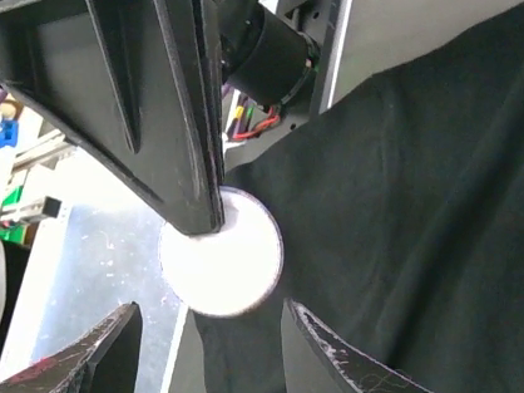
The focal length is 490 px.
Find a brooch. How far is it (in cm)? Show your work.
Position in the image: (221, 268)
Edges: (175, 289), (275, 223)
Size in pixels = sqrt((275 - 175)^2 + (289 - 223)^2) = 120 px
Real size: about 4.1 cm
Depth = focal length * real size / size in pixels = 490 * 4.1 / 120 = 16.7 cm
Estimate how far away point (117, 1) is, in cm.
14.7
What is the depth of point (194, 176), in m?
0.154
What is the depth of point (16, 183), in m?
0.979
